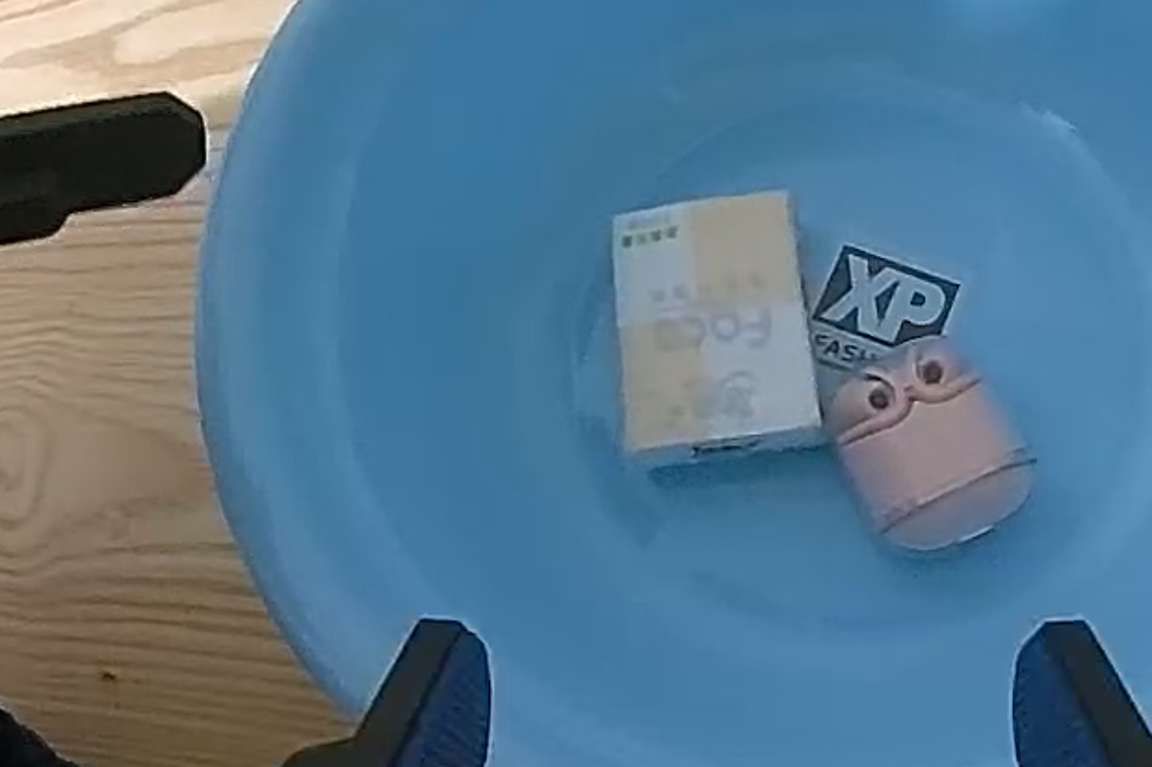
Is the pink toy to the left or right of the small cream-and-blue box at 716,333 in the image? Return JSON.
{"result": "right"}
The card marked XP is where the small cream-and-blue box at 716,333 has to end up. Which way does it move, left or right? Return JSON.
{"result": "right"}
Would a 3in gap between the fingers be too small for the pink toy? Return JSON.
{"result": false}
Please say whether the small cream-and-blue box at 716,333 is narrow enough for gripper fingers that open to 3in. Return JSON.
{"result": true}
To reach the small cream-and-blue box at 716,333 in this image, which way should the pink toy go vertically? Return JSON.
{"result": "up"}
